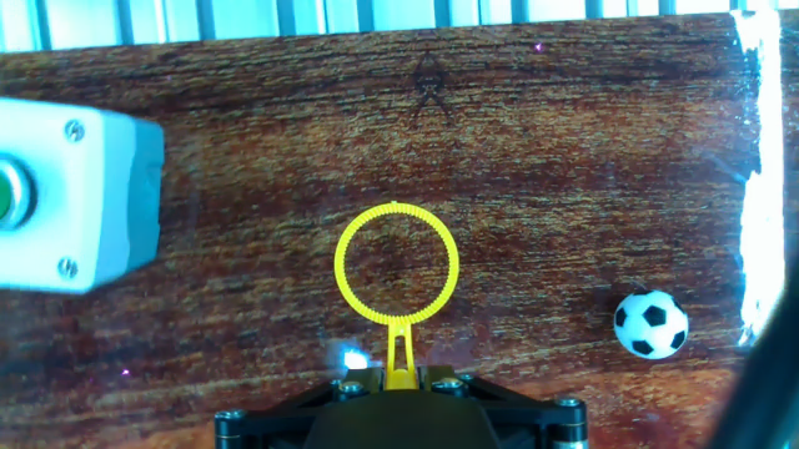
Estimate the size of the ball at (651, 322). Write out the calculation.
Actual span ≈ 3.3 cm
Edges: (651, 292), (651, 358)
Span in pixels = 358 − 292 = 66 px
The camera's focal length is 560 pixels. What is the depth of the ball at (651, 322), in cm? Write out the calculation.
Depth = focal length × actual span / span in pixels = 560 × 3.3 / 66 = 28.0 cm
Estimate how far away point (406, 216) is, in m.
0.299
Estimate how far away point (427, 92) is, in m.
0.294
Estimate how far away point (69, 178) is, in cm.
21.4
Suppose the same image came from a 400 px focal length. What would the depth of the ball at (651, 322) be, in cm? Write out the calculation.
Depth = focal length × actual span / span in pixels = 400 × 3.3 / 66 = 20.0 cm
